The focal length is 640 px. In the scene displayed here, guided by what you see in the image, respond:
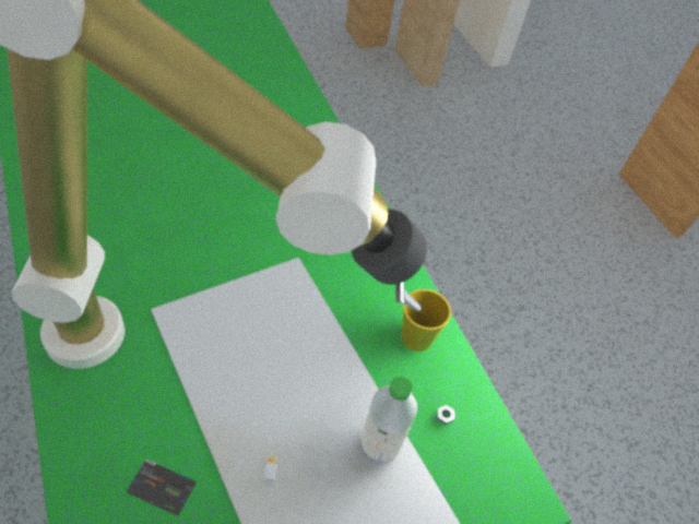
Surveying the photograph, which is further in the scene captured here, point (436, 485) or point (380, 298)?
point (380, 298)

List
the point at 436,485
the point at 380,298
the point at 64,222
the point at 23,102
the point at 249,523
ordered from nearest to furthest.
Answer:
the point at 23,102, the point at 64,222, the point at 249,523, the point at 436,485, the point at 380,298

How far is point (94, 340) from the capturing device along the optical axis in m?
1.036

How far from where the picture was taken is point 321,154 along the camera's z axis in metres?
0.646

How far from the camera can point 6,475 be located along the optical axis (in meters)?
1.643

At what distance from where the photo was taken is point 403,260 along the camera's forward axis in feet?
2.501

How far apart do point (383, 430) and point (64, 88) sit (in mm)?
588

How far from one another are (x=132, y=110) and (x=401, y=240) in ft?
3.019

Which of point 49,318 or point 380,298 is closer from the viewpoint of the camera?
point 49,318

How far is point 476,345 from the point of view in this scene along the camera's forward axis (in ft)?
6.689

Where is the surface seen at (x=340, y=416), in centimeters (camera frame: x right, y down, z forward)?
(-1.5, 25.0, 103.5)

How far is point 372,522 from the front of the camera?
0.939 meters

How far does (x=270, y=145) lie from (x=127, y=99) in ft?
3.181

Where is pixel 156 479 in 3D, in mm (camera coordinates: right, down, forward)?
(-284, 321, 945)

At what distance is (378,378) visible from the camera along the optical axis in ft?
3.571

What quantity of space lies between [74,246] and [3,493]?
1.100 metres

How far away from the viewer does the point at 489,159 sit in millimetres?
2592
